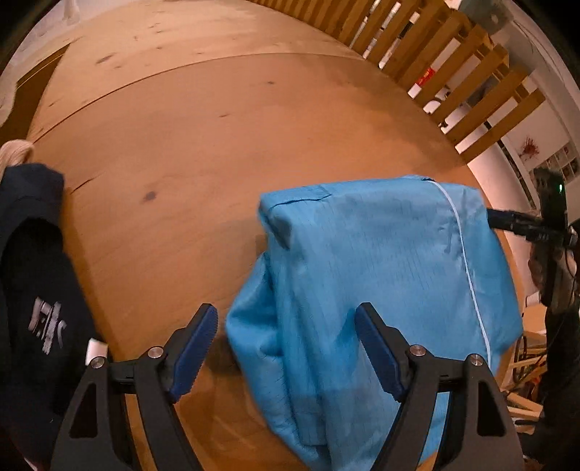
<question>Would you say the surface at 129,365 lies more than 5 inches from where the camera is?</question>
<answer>No.</answer>
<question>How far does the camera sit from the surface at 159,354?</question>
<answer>About 2.7 inches.</answer>
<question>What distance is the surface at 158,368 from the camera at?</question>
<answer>About 2.4 inches.</answer>
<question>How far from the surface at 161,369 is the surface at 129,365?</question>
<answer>About 0.6 inches.</answer>
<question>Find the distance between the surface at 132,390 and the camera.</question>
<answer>About 2.2 inches.</answer>
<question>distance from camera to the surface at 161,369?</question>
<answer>About 2.5 inches.</answer>
